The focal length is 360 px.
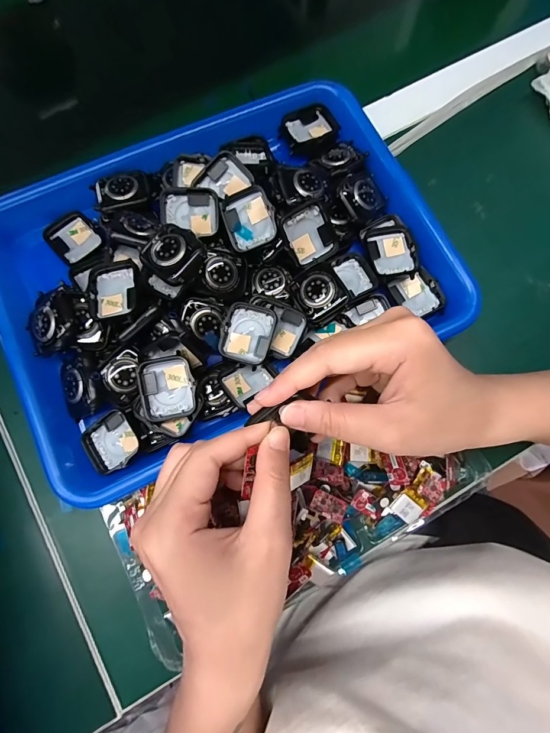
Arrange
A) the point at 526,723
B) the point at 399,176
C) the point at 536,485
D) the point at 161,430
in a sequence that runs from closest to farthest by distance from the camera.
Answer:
the point at 526,723 < the point at 161,430 < the point at 399,176 < the point at 536,485

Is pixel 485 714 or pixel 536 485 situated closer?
pixel 485 714

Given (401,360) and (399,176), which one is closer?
(401,360)

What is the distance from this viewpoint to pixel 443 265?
0.275 meters

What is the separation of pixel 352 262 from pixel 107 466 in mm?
234

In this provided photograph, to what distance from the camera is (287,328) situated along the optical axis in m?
0.267

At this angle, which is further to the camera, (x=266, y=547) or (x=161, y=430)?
(x=161, y=430)

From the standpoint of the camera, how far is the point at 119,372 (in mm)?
253

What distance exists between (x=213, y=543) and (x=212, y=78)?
6.811 ft

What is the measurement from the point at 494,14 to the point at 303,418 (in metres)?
1.295

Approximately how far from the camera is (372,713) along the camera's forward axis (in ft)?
0.614

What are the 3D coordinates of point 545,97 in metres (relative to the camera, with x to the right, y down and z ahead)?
(0.247, -0.246, 0.330)

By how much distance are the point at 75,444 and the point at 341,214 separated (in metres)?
0.258

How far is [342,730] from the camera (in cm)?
18.2

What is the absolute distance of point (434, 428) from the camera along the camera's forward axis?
177mm

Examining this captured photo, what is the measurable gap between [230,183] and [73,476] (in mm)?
241

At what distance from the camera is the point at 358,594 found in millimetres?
296

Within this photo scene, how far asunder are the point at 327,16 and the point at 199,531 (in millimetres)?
2026

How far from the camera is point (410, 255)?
28.1 centimetres

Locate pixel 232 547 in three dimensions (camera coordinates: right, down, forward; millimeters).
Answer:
(-19, 81, 161)

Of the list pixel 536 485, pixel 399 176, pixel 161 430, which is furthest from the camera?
pixel 536 485

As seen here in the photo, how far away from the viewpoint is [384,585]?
287 mm

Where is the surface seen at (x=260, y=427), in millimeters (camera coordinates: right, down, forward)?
(-8, 32, 187)
